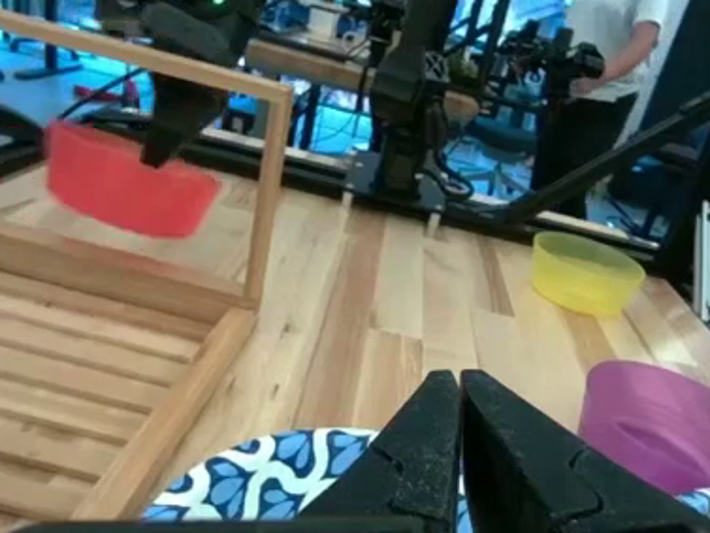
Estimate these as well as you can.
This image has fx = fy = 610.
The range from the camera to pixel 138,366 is 38.2 cm.
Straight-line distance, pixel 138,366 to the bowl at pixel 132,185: 13.7 cm.
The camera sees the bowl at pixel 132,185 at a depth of 44.8 cm.
